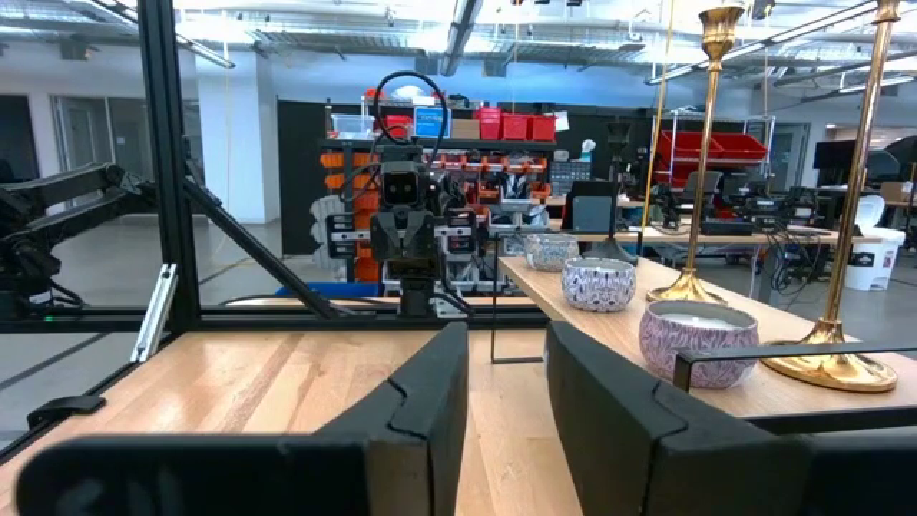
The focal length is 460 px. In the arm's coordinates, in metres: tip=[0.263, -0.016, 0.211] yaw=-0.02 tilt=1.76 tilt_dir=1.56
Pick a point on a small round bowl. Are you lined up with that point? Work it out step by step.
Small round bowl: at (596, 278)
Spot straight below the gripper: below the picture
Offset right in the picture ≈ 0.098 m
Offset up in the picture ≈ 0.261 m
Picture right, in the arm's axes = (cos(yaw), sin(yaw)) = (cos(-0.02), sin(-0.02)) = (1.000, -0.020)
Picture up, in the arm's axes = (-sin(yaw), cos(yaw)) = (0.020, 1.000)
Move = offset right × picture right + offset up × picture up = 0.098 × (1.000, -0.020) + 0.261 × (0.020, 1.000) = (0.103, 0.259) m
Target = tip + move = (0.263, -0.016) + (0.103, 0.259) = (0.366, 0.243) m
Distance to move = √(0.103² + 0.259²) = 0.279 m
Lined up (within 0.02 m)? 0.279 ≥ 0.02, so no
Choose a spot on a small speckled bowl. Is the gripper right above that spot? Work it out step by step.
Small speckled bowl: at (552, 248)
Spot straight below the gripper: below the picture
Offset right in the picture ≈ 0.089 m
Offset up in the picture ≈ 0.405 m
Picture right, in the arm's axes = (cos(yaw), sin(yaw)) = (cos(-0.02), sin(-0.02)) = (1.000, -0.020)
Picture up, in the arm's axes = (-sin(yaw), cos(yaw)) = (0.020, 1.000)
Move = offset right × picture right + offset up × picture up = 0.089 × (1.000, -0.020) + 0.405 × (0.020, 1.000) = (0.097, 0.403) m
Target = tip + move = (0.263, -0.016) + (0.097, 0.403) = (0.360, 0.387) m
Distance to move = √(0.097² + 0.403²) = 0.415 m
Lined up (within 0.02 m)? 0.415 ≥ 0.02, so no
